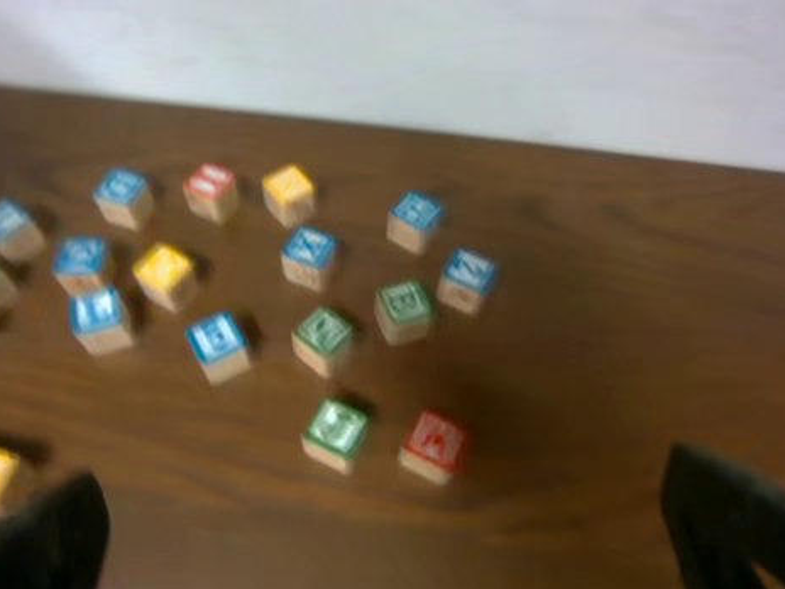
If x increases rightward in the image, is the image x of the B-sided cube @ (332,439) minus the image x of the yellow cube @ (163,269) negative or positive? Answer: positive
If the picture were mirrored top-to-bottom, would the B-sided cube @ (332,439) then sit nearer the top edge than the yellow cube @ (163,269)? Answer: yes
If this photo were rotated 90 degrees counterclockwise, would the B-sided cube @ (332,439) be below or above the yellow cube @ (163,269)? Answer: above
